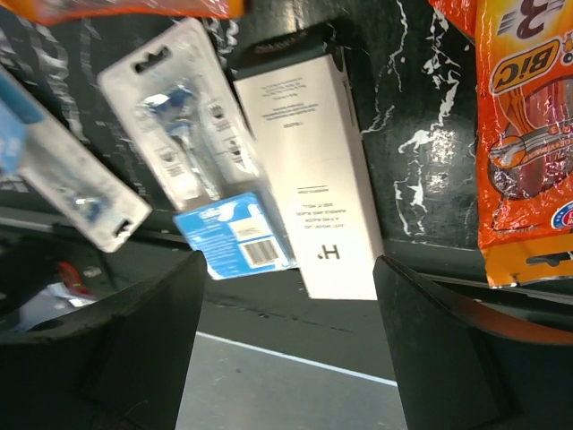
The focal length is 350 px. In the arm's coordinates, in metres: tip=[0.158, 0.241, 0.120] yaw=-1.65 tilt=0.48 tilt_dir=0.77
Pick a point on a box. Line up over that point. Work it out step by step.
Box: pixel (291, 85)
Going straight down, the gripper lands at: (333, 187)
Error right in the picture ≈ -0.026 m
Error up in the picture ≈ 0.057 m
Picture right, in the arm's axes = (cos(yaw), sin(yaw)) = (cos(-1.65), sin(-1.65)) = (-0.079, -0.997)
Picture up, in the arm's axes = (-sin(yaw), cos(yaw)) = (0.997, -0.079)
Move = error right · picture right + error up · picture up = -0.026 · (-0.079, -0.997) + 0.057 · (0.997, -0.079) = (0.059, 0.021) m
New position = tip + move = (0.158, 0.241) + (0.059, 0.021) = (0.217, 0.262) m
Length of the move = √(0.059² + 0.021²) = 0.063 m
Lined up before the move (within 0.02 m)? 0.063 ≥ 0.02, so no
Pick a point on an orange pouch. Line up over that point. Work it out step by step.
Orange pouch: pixel (524, 42)
Going straight down, the gripper lands at: (333, 187)
Error right in the picture ≈ 0.078 m
Error up in the picture ≈ 0.080 m
Picture right, in the arm's axes = (cos(yaw), sin(yaw)) = (cos(-1.65), sin(-1.65)) = (-0.079, -0.997)
Picture up, in the arm's axes = (-sin(yaw), cos(yaw)) = (0.997, -0.079)
Move = error right · picture right + error up · picture up = 0.078 · (-0.079, -0.997) + 0.080 · (0.997, -0.079) = (0.074, -0.084) m
New position = tip + move = (0.158, 0.241) + (0.074, -0.084) = (0.232, 0.157) m
Length of the move = √(0.074² + (-0.084)²) = 0.112 m
Lined up before the move (within 0.02 m)? 0.112 ≥ 0.02, so no
